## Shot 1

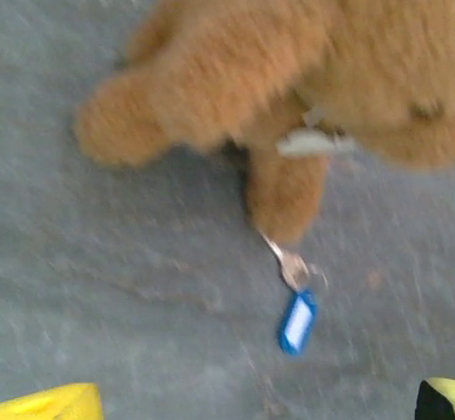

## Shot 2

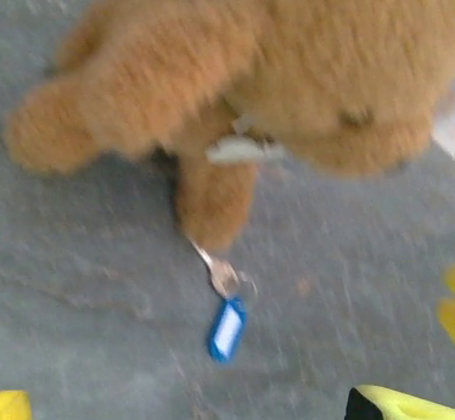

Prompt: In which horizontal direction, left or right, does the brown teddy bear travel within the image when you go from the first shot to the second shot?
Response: left

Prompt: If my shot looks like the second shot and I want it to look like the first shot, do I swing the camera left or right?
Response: left

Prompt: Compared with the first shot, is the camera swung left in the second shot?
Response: no

